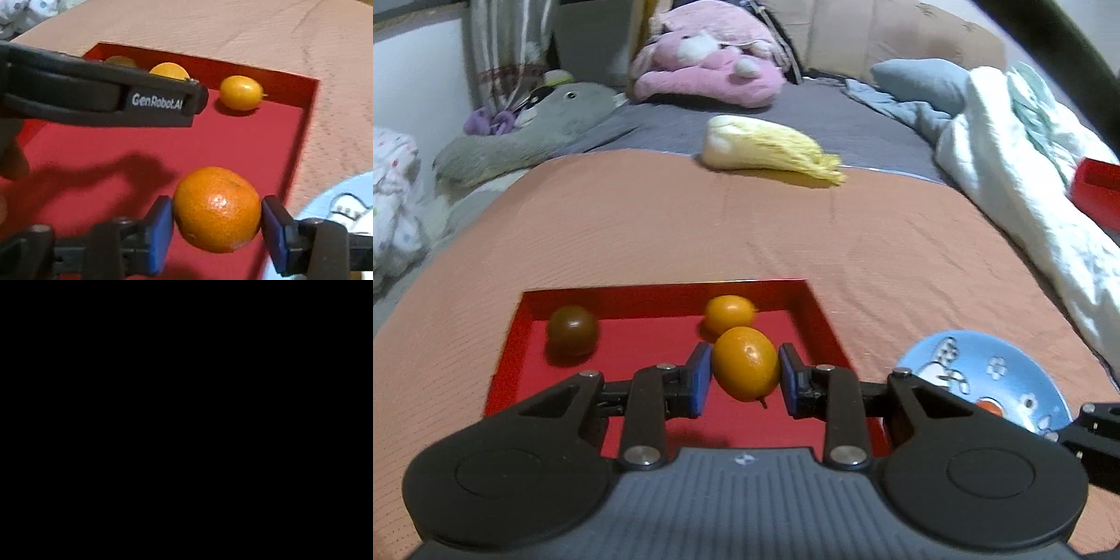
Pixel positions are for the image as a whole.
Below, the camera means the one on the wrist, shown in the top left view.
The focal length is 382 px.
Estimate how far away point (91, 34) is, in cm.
47.3
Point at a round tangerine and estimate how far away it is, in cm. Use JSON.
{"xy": [217, 209], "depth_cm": 12.7}
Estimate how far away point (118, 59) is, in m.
0.365
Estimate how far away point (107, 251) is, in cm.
7.9
